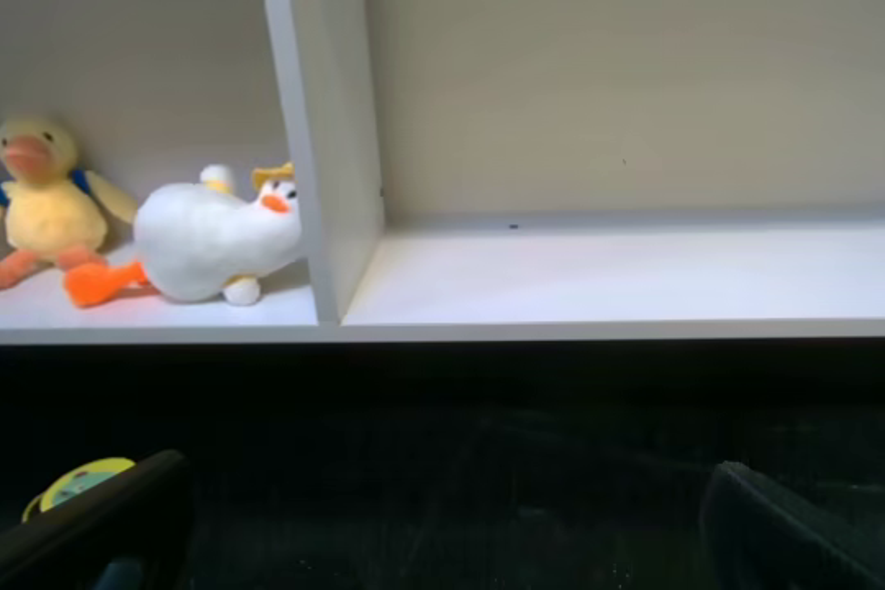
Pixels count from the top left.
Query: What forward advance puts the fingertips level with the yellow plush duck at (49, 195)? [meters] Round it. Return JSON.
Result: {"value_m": 0.31}
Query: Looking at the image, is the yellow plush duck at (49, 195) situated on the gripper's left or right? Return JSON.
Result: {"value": "left"}
